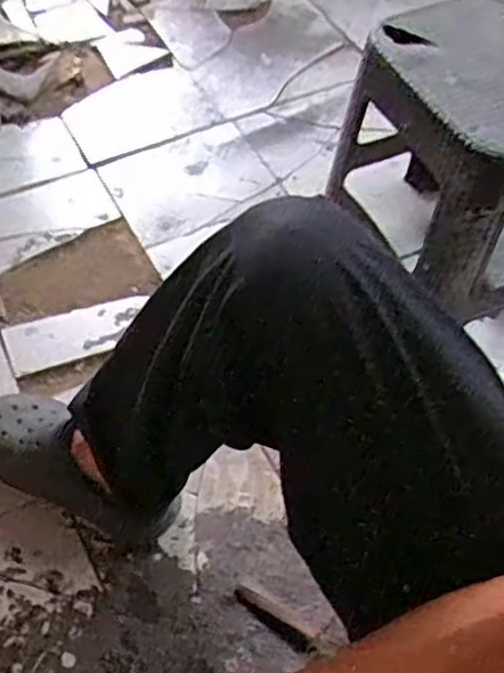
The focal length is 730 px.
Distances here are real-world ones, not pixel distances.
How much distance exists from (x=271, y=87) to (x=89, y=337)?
605 mm

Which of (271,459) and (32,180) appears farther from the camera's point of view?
(32,180)

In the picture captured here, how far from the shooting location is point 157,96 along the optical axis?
4.367ft

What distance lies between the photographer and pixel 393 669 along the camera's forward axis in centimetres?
43.1

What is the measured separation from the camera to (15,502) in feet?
2.832

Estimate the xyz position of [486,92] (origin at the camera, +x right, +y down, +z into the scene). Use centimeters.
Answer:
(25.1, -25.5, 87.7)

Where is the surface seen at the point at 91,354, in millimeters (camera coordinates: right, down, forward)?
(-221, 28, 999)

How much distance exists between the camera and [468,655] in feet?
1.345

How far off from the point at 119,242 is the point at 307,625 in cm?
64.0

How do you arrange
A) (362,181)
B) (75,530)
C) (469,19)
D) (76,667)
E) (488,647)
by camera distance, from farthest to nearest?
(362,181) → (469,19) → (75,530) → (76,667) → (488,647)

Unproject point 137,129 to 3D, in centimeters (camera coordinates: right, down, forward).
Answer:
(-19.6, -33.4, 129.3)

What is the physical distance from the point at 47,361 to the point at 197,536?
334 mm

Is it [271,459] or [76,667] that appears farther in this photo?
[271,459]

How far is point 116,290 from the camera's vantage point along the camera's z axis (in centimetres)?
109.6

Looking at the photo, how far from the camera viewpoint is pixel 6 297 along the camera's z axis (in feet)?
3.499

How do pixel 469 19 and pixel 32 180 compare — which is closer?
pixel 469 19

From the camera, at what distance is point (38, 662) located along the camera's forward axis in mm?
735

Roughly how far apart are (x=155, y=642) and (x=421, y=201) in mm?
781

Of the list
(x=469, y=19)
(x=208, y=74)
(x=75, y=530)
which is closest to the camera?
(x=75, y=530)

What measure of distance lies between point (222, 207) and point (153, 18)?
0.513 meters

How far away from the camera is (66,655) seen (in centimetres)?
74.4

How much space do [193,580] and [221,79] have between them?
2.993 feet

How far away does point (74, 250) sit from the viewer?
113.3 cm
